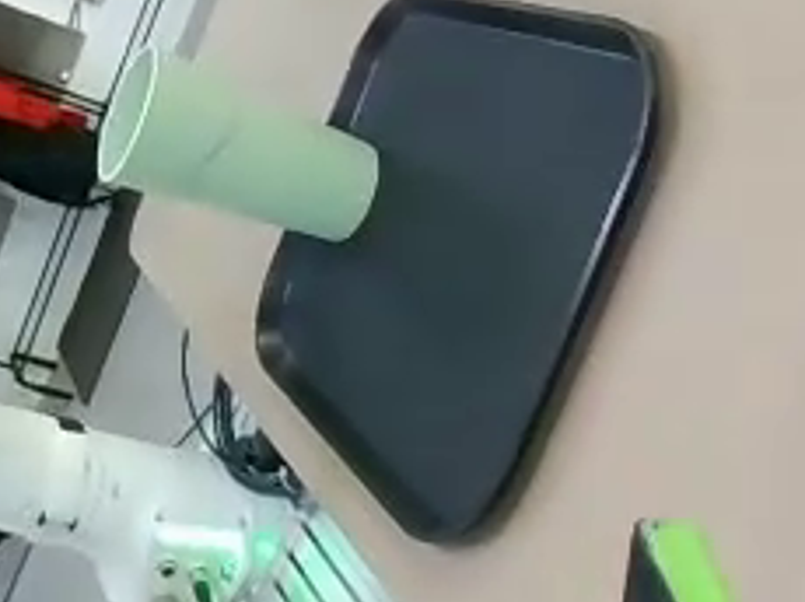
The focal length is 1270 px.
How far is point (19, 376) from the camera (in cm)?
453.7
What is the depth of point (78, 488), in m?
1.05
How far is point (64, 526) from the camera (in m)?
1.05
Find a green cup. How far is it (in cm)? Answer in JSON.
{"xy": [194, 138], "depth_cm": 72.0}
